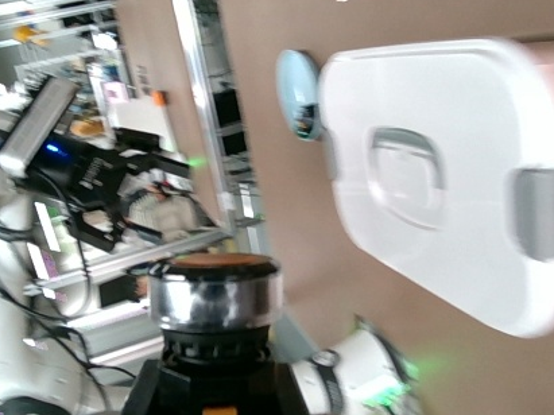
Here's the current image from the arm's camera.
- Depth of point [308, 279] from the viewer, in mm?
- 1398 millimeters.
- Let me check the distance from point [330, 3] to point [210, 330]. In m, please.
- 0.821 meters.
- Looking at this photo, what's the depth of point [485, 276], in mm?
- 433 millimeters.
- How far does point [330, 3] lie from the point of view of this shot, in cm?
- 86.4 centimeters.
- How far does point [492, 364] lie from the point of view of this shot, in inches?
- 28.6 inches.
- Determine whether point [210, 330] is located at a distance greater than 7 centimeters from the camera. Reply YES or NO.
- YES.
